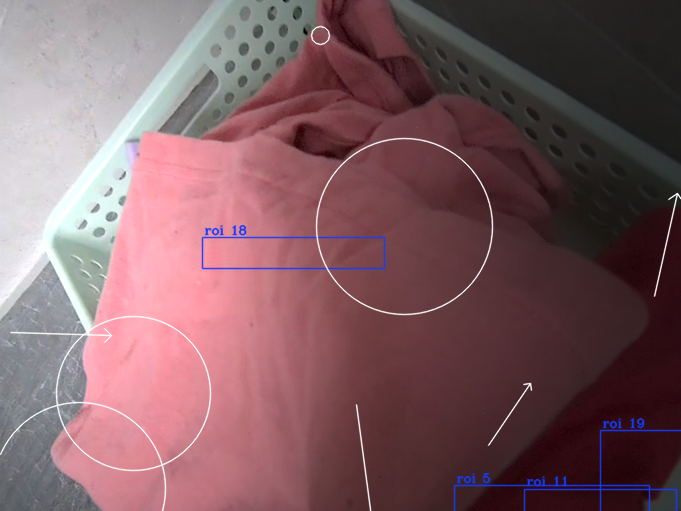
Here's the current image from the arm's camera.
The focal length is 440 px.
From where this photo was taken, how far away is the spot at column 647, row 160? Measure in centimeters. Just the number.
17.4
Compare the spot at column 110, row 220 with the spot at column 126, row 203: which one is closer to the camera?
spot at column 126, row 203
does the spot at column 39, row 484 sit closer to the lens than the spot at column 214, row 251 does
No.
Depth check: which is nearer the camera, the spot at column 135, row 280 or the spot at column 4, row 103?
spot at column 135, row 280
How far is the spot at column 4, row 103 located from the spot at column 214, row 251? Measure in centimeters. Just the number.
30.5
